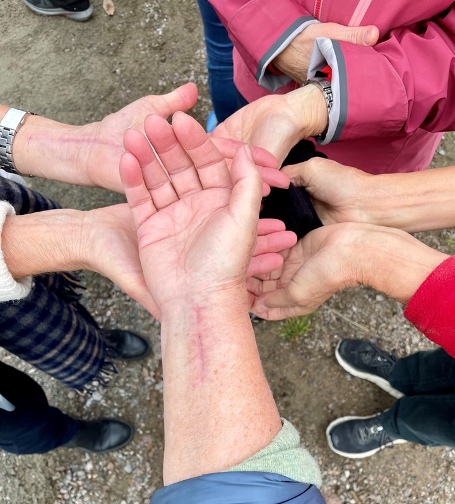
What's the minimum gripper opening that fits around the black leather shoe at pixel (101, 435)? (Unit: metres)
0.09

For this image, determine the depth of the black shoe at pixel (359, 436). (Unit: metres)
1.44

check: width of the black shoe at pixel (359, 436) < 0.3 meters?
yes

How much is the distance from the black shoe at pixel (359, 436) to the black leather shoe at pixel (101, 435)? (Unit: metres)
0.68

